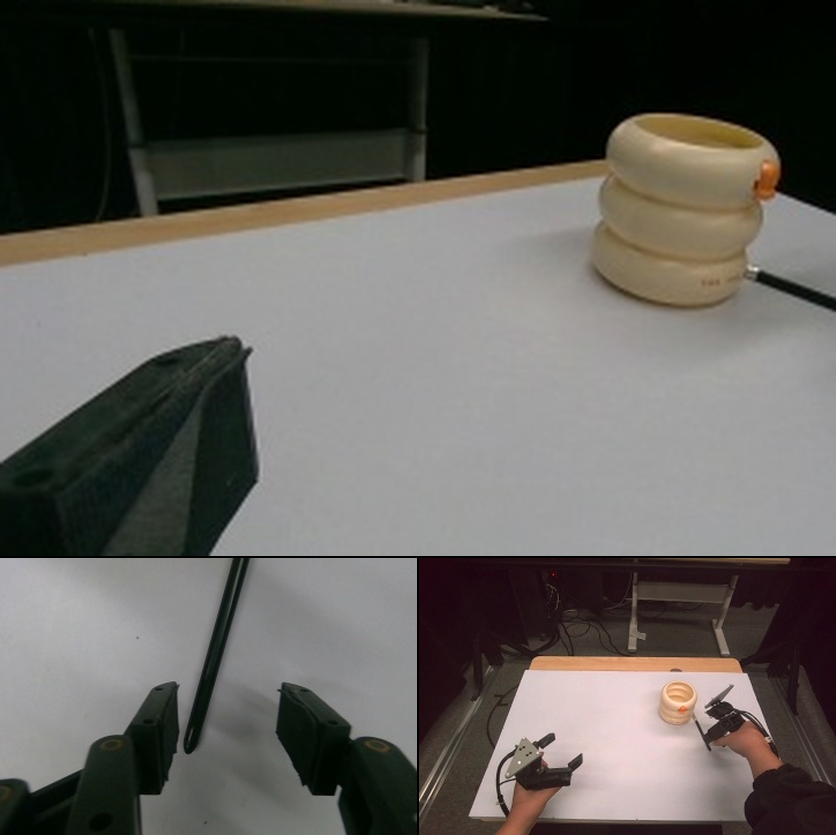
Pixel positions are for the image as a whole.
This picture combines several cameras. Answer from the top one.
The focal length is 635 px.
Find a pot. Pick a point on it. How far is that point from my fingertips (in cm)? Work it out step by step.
Where the fingertips would meet: pixel (550, 375), depth ≈ 11.4 cm
Pot: pixel (683, 207), depth ≈ 36.0 cm
Forward = object depth - fingertip depth = 36.0 - 11.4 = 24.6 cm
Right of the fingertips ≈ 9.7 cm
Down from the fingertips ≈ -7.9 cm
Total distance = sqrt(forward^2 + right^2 + down^2) = sqrt(24.6^2 + 9.7^2 + (-7.9)^2) = 27.6 cm
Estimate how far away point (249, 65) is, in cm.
154.9
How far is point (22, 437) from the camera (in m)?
0.25
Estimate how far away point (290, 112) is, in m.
1.65
